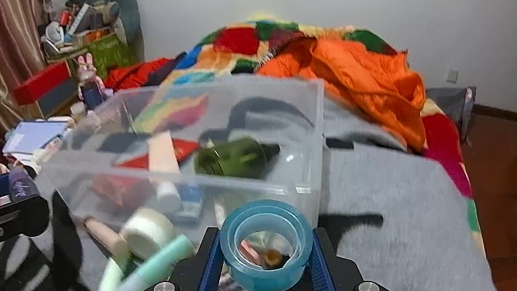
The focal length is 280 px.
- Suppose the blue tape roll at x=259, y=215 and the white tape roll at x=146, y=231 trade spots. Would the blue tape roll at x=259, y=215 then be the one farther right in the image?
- No.
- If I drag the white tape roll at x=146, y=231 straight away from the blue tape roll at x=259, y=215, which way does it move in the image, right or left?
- Left.
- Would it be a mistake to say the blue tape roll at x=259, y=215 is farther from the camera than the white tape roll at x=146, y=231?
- Yes.
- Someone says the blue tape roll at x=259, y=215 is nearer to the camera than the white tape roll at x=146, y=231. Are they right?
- Yes.
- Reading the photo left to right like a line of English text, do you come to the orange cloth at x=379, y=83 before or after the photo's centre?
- After.
